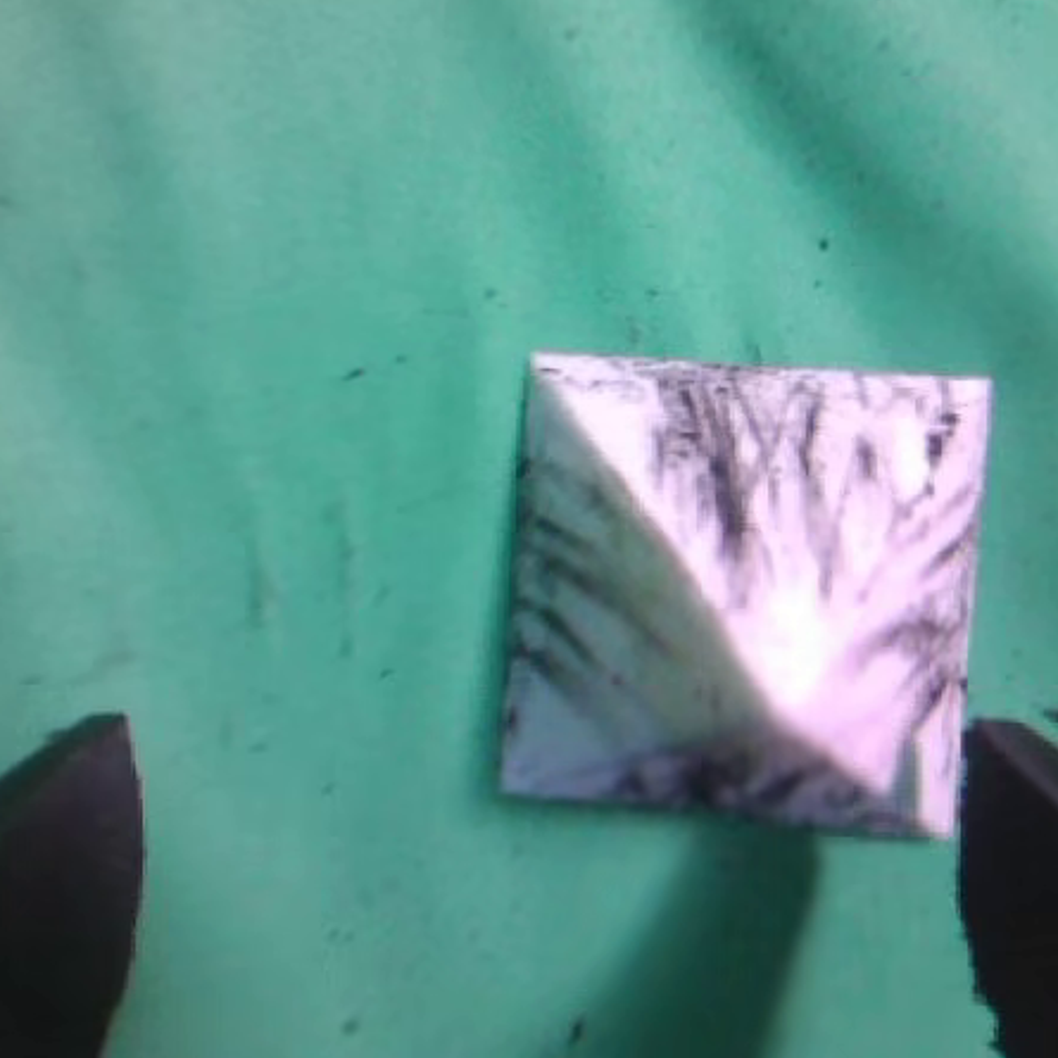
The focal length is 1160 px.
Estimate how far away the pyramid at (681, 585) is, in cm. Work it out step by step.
True size ≈ 6.0 cm
Edges: (515, 571), (970, 610)
Size in pixels = √((970 − 515)² + (610 − 571)²) = 457 px
Depth = focal length × true size / size in pixels = 1160 × 6.0 / 457 = 15.2 cm
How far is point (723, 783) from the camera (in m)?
0.153
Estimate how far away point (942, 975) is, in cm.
10.5
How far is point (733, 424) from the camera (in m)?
0.152
